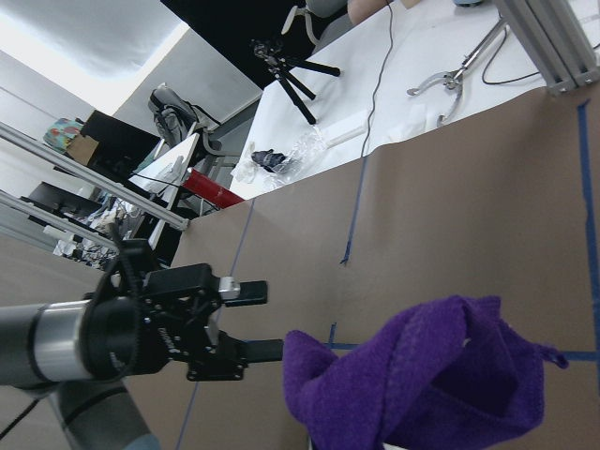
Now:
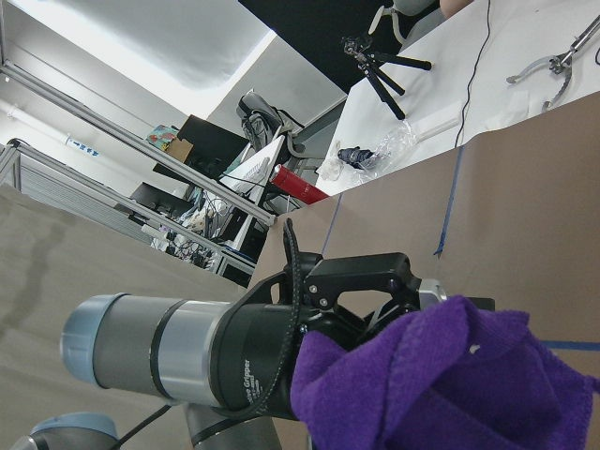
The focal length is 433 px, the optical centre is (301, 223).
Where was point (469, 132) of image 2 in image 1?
[374, 142]
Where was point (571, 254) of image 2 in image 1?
[458, 264]
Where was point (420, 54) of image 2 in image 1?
[329, 60]
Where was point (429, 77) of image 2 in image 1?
[338, 83]
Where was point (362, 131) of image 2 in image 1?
[276, 133]
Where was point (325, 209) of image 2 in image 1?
[238, 214]
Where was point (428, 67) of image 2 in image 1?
[337, 74]
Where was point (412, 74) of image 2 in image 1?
[322, 79]
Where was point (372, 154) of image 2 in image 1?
[285, 158]
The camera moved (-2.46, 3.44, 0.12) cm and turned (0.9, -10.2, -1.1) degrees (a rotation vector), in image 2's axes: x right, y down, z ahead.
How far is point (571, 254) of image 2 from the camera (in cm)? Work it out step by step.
Same point in image 1: (458, 264)
Lens distortion: small
With the camera's turn undone = (458, 264) rotated by (-0.9, 10.2, 1.1) degrees = (552, 279)
Disparity in y = 279 − 254 = 25 px
Pixels from centre = 279 − 223 = 56 px
Depth = (focal length × move down − pixels from centre × move ahead) ÷ disparity = (433 × 3.44 − 56 × 0.12) ÷ 25 = (1489.52 − 6.72) ÷ 25 = 1482.8 ÷ 25 = 59.3 cm
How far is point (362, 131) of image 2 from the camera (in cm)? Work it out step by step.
Same point in image 1: (276, 133)
Lens distortion: small
With the camera's turn undone = (276, 133) rotated by (-0.9, 10.2, 1.1) degrees = (355, 140)
Disparity in y = 140 − 131 = 9 px, too small to triangulate
Estimated depth ≈ 152.6 cm
